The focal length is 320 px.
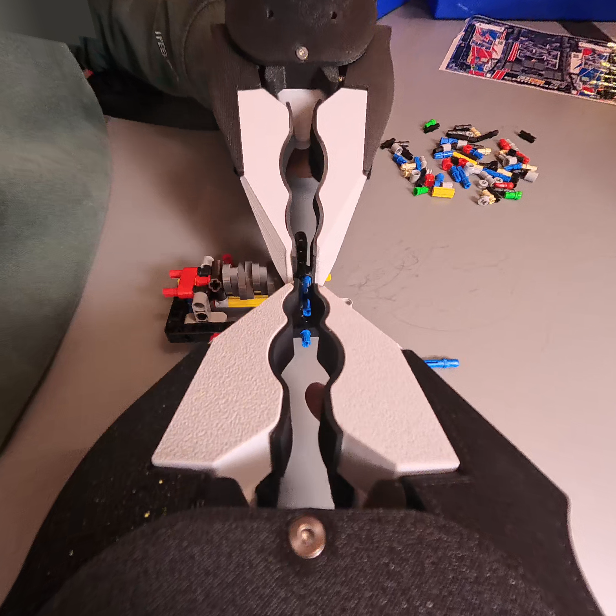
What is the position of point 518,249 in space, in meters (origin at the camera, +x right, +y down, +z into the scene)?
(0.157, -0.043, 0.234)

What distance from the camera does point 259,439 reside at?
0.222 feet

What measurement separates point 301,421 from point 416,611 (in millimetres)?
132

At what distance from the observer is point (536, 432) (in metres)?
0.167

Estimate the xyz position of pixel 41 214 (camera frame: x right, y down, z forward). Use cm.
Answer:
(-16.2, -5.7, 19.5)

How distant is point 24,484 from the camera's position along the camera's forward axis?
6.06 inches

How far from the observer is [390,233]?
243 mm

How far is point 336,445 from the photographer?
0.071 metres

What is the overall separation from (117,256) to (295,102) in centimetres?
16.1

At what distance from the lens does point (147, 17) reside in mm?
265

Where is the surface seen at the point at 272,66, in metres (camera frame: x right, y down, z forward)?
(-0.017, -0.118, 0.158)

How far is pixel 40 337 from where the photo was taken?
18.1cm

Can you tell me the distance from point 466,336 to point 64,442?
0.235 meters

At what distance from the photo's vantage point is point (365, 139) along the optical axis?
159 millimetres

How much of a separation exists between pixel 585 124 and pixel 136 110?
0.447 meters

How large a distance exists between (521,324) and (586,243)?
100mm

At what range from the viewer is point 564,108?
335mm

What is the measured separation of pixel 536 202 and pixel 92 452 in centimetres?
32.6
